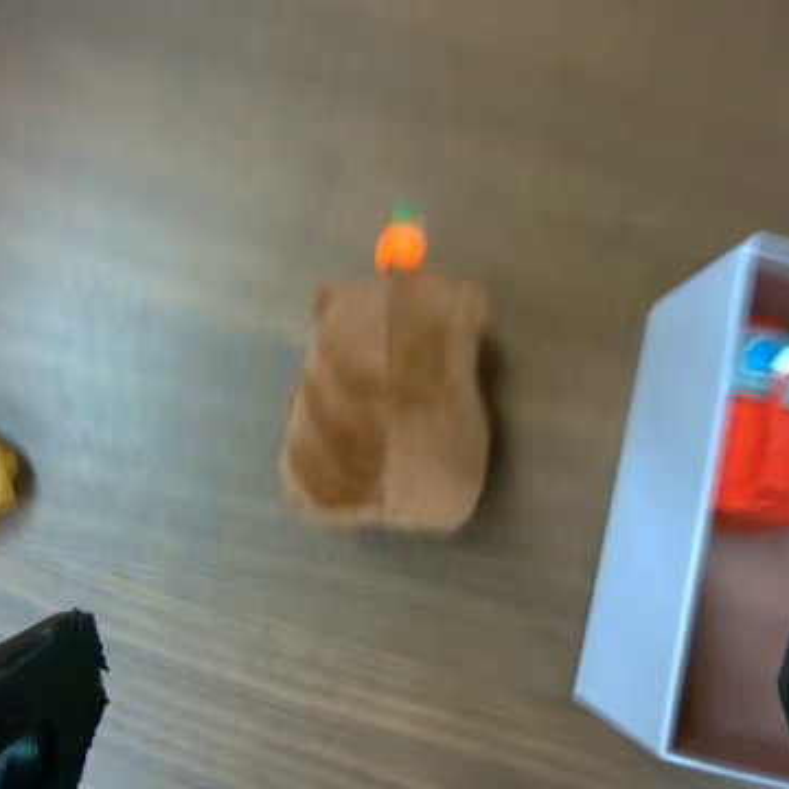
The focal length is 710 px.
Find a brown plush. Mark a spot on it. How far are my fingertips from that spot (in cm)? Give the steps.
Where the fingertips would meet: at (439, 648), depth ≈ 9.5 cm
Brown plush: at (384, 459), depth ≈ 24.7 cm
Forward = object depth − fingertip depth = 24.7 − 9.5 = 15.2 cm
Right of the fingertips ≈ -2.0 cm
Down from the fingertips ≈ -1.2 cm
Straight-line distance = √(forward² + right² + down²) = √(15.2² + (-2.0)² + (-1.2)²) = 15.4 cm
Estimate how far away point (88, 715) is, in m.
0.092
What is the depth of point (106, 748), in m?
0.292
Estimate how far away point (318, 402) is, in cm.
25.4
